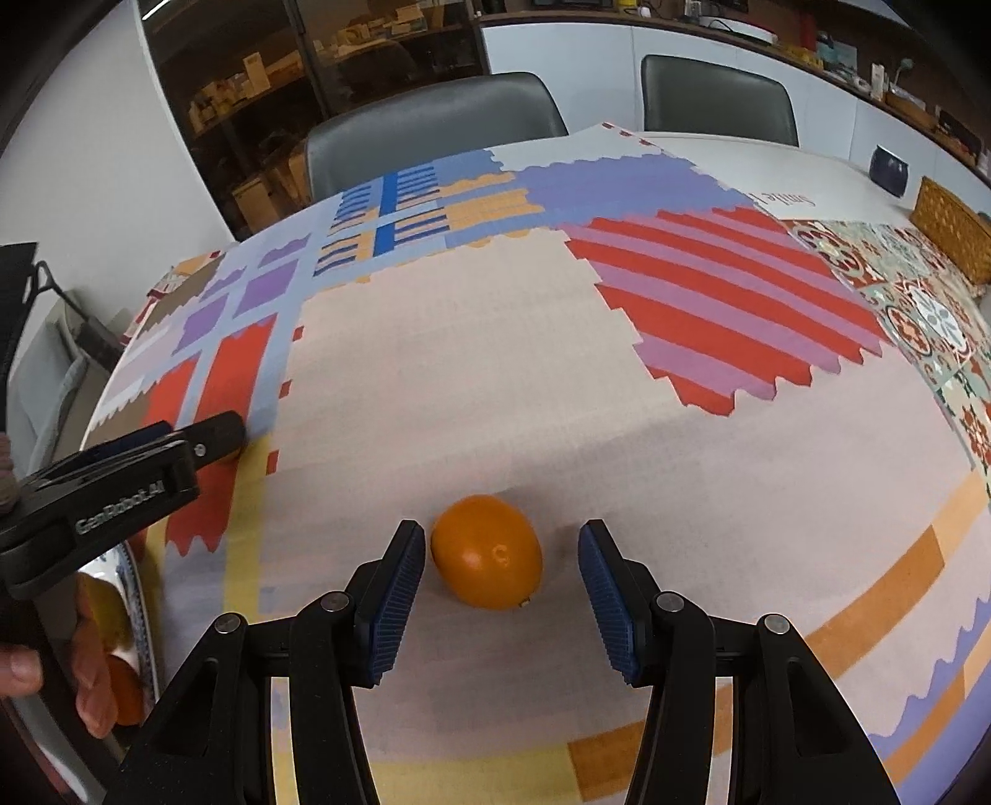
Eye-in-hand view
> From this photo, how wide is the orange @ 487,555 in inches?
1.2 inches
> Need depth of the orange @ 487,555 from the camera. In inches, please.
4.0 inches
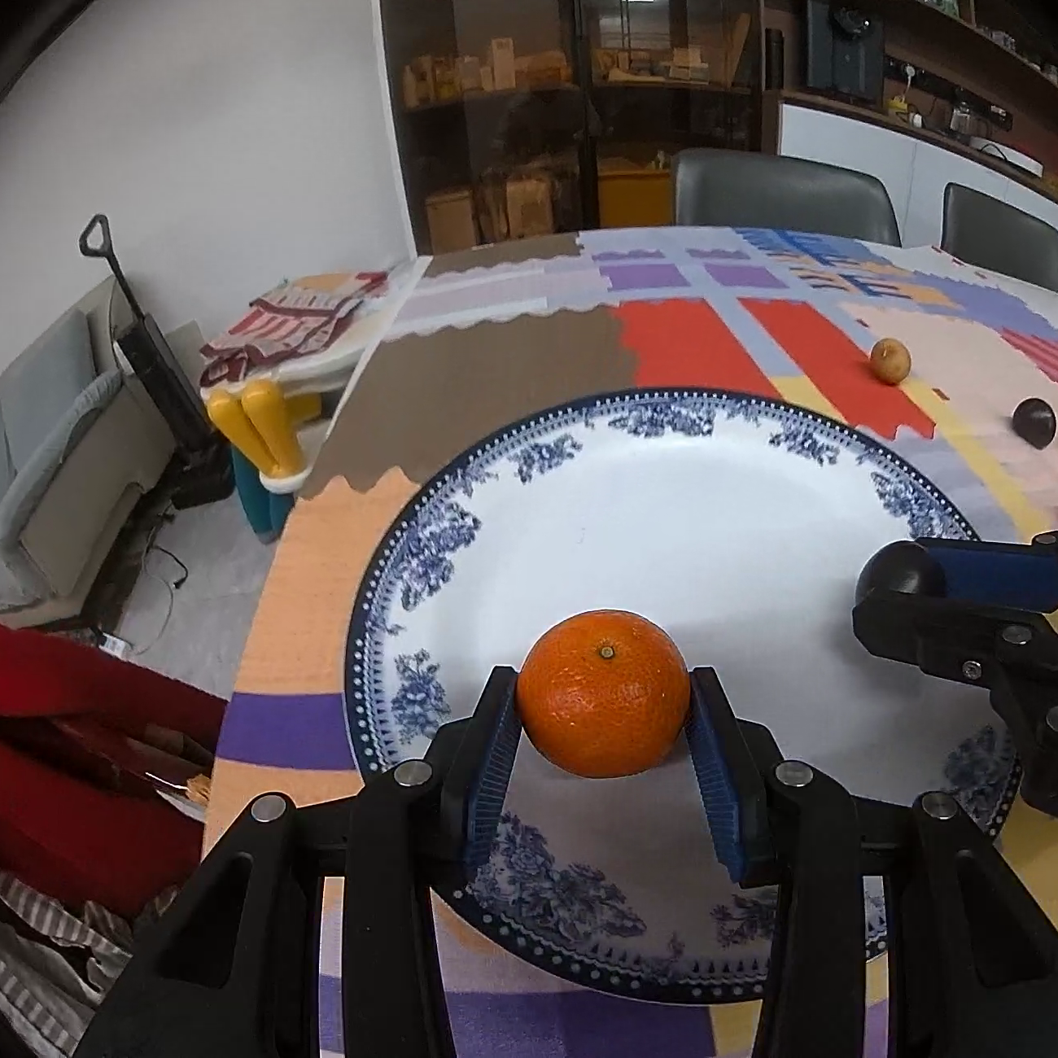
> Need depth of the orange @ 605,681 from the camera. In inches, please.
3.8 inches
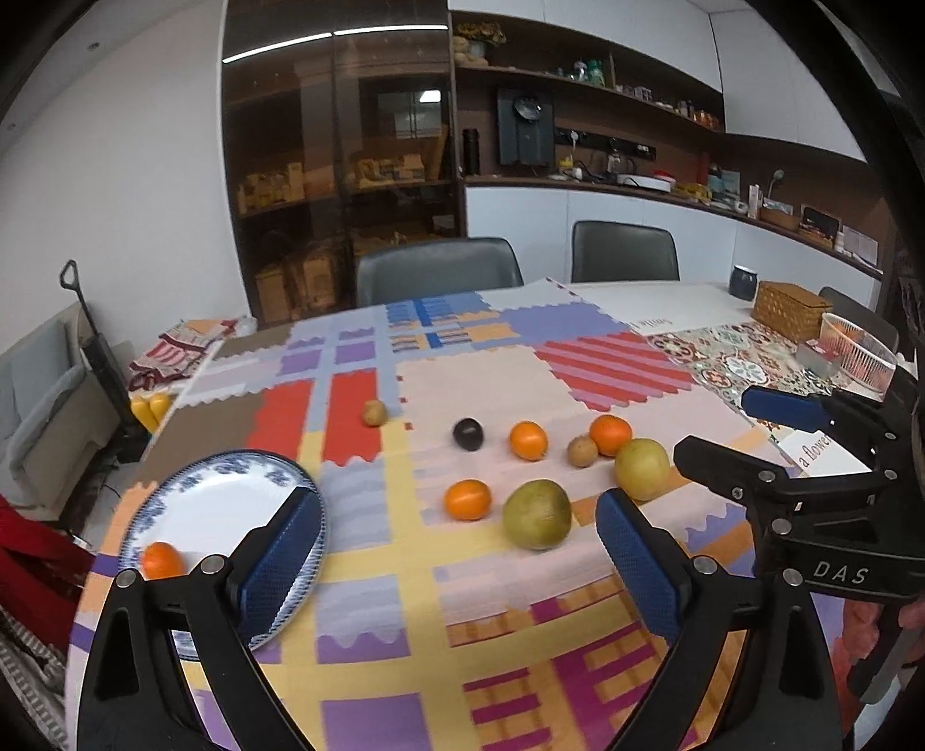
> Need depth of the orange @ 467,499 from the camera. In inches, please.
9.7 inches
